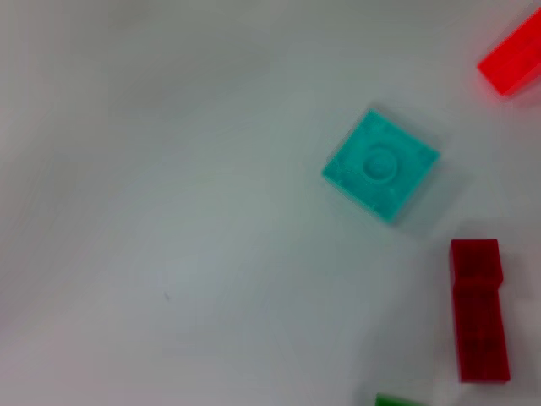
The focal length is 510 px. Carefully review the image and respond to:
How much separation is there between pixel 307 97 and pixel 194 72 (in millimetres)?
52

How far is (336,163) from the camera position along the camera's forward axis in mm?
201

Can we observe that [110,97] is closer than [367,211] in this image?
No

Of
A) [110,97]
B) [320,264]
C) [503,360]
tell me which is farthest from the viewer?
[110,97]

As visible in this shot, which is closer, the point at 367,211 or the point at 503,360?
the point at 503,360

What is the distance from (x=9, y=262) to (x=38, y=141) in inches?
2.17

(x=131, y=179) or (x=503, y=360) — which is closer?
(x=503, y=360)

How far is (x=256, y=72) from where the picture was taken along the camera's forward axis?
221 mm

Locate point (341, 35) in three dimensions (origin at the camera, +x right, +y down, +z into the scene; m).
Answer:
(0.028, -0.071, 0.217)

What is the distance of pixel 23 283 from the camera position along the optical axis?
0.223 m

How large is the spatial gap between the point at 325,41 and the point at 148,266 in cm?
12.0

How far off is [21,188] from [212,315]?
0.106 metres

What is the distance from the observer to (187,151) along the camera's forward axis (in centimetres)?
22.1

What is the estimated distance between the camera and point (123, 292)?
0.704 ft

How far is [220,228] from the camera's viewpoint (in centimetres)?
21.2

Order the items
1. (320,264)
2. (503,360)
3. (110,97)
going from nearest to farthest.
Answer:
(503,360) < (320,264) < (110,97)

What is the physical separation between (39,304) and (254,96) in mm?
128

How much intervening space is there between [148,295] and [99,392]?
43mm

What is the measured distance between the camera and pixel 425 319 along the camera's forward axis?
0.631 feet

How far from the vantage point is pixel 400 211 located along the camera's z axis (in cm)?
20.1

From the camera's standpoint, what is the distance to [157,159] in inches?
8.75

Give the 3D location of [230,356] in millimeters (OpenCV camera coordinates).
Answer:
(-18, 60, 202)

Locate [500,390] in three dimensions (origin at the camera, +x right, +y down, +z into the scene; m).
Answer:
(0.080, 0.066, 0.184)
